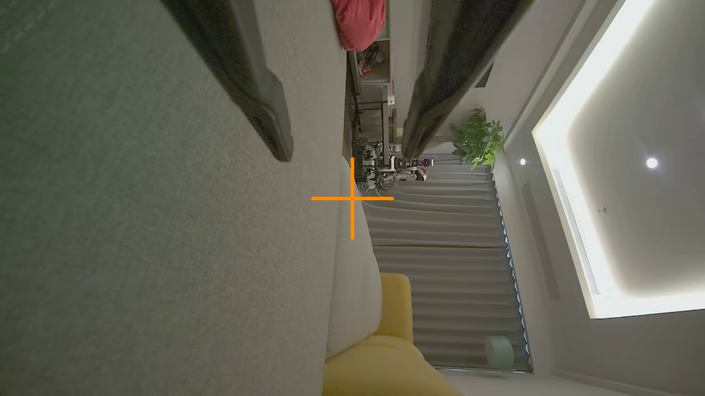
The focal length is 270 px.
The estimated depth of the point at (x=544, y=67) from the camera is 302 cm.
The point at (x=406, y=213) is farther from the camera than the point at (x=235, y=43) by 413 cm.
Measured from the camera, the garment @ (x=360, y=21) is 49 cm away.
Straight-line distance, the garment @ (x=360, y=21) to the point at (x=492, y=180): 442 cm.
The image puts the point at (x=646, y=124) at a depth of 217 cm.
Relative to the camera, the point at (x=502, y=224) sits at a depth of 396 cm.
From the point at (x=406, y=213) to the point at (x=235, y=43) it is 426 cm.
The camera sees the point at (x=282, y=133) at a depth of 9 cm.
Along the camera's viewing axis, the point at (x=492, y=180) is 430 cm out.
